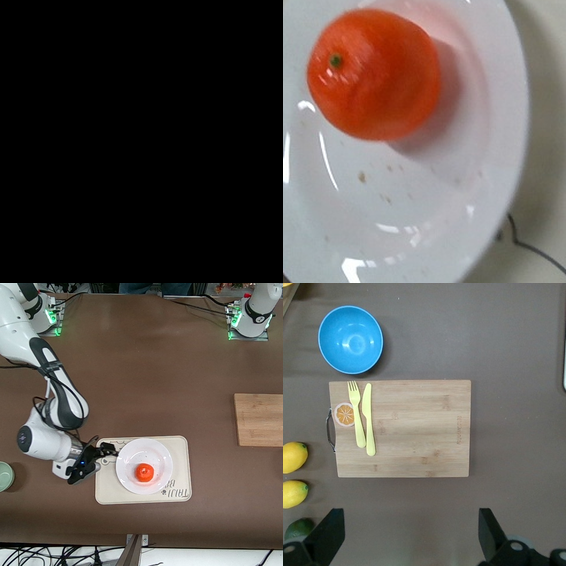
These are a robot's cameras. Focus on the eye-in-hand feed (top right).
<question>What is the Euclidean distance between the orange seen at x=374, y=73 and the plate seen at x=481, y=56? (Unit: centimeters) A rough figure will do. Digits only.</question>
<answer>6</answer>
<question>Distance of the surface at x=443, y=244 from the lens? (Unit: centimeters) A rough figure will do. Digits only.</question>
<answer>25</answer>
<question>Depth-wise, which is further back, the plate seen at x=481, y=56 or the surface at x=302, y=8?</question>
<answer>surface at x=302, y=8</answer>
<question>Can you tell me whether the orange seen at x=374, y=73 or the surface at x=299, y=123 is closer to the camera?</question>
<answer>orange seen at x=374, y=73</answer>
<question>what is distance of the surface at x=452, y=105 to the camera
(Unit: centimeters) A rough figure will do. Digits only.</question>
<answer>26</answer>
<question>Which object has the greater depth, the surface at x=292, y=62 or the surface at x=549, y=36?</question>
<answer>surface at x=292, y=62</answer>
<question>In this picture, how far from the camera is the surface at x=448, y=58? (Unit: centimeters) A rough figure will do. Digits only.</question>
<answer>26</answer>
